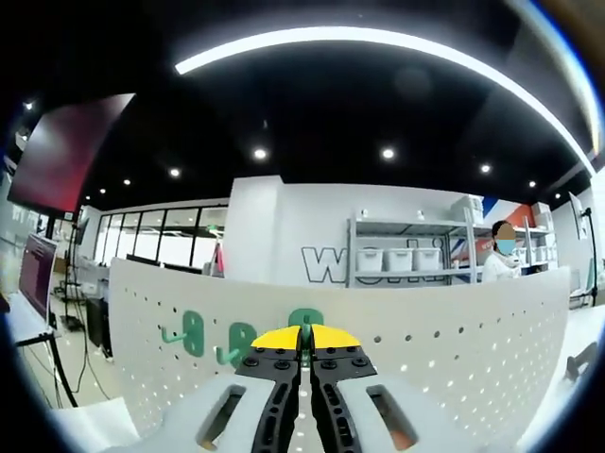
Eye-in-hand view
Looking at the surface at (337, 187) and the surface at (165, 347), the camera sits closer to the surface at (165, 347).
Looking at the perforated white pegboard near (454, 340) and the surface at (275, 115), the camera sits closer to the perforated white pegboard near (454, 340).
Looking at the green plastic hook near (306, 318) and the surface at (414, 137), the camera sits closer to the green plastic hook near (306, 318).
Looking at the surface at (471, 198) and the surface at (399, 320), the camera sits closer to the surface at (399, 320).
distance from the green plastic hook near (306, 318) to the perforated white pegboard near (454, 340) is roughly 4.9 inches
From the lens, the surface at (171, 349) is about 5.6 inches away.
